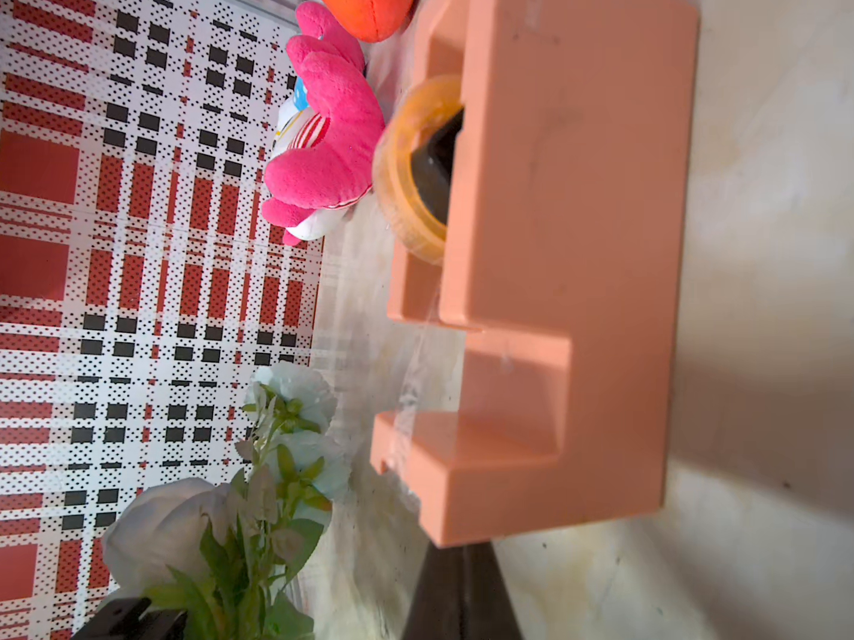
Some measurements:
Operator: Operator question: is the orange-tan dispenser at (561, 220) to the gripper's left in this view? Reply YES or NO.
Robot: NO
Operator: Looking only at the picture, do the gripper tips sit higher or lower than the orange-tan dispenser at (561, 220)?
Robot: lower
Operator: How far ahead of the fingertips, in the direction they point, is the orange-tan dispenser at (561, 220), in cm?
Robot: 1.6 centimetres
